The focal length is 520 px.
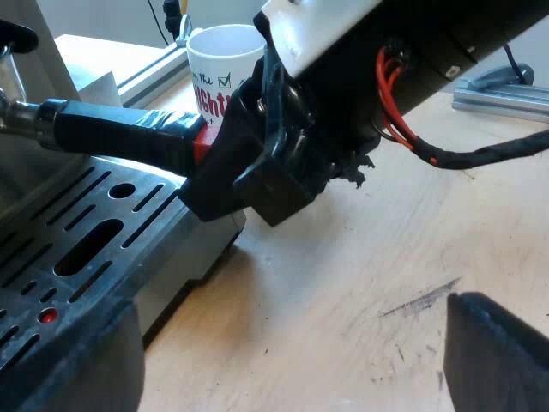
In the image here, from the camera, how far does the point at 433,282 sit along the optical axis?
37.2 centimetres

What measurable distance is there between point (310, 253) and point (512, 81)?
32.6 centimetres

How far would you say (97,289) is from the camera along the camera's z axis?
1.008 ft

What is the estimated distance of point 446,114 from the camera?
0.551 meters

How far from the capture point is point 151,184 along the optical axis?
1.260ft

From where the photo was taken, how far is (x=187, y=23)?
0.680 metres

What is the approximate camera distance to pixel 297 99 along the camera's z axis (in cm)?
19.8

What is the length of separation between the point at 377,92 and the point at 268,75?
0.147 ft

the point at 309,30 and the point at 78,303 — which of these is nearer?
the point at 309,30

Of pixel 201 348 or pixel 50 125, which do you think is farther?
pixel 201 348

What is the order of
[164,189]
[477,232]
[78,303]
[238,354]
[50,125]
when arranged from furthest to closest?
[477,232] > [164,189] > [238,354] > [78,303] > [50,125]

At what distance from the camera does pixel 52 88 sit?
0.383 meters

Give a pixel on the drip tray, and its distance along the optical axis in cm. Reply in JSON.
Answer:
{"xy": [86, 240], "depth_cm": 34.3}

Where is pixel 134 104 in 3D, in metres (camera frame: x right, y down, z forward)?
(-0.163, -0.127, 0.580)

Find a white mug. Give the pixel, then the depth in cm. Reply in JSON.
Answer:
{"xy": [225, 69], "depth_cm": 47.1}

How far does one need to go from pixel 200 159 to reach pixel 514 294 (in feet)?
0.796

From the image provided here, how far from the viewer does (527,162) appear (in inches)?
18.79

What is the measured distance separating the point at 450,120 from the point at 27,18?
1.298ft

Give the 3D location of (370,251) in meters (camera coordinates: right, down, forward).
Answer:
(0.068, 0.025, 0.400)
